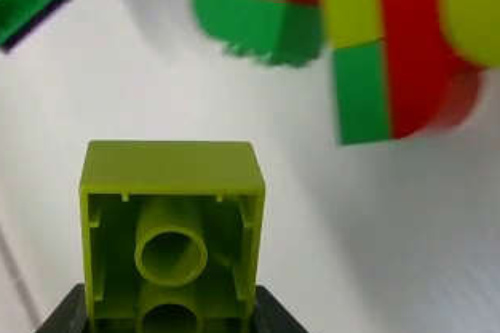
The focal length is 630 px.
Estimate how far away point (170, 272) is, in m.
0.12
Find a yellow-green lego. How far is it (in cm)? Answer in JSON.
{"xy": [173, 210], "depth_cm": 11.1}
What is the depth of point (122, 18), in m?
0.33
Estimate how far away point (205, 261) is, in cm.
11.4
